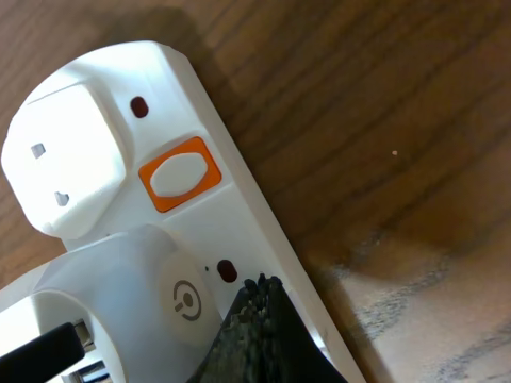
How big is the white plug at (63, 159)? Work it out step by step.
Actual size ≈ 4.5 cm
Edge pixels: (34, 101), (95, 222)
Size in the image = sqrt((95 - 34)^2 + (222 - 101)^2) = 136 px
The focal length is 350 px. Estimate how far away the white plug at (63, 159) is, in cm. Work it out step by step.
Depth = focal length * actual size / size in the image = 350 * 4.5 / 136 = 11.6 cm
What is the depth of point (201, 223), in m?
0.101
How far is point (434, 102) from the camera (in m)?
0.098
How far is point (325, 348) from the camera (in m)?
0.099
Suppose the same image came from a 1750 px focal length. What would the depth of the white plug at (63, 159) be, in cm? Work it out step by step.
Depth = focal length * actual size / size in the image = 1750 * 4.5 / 136 = 57.9 cm
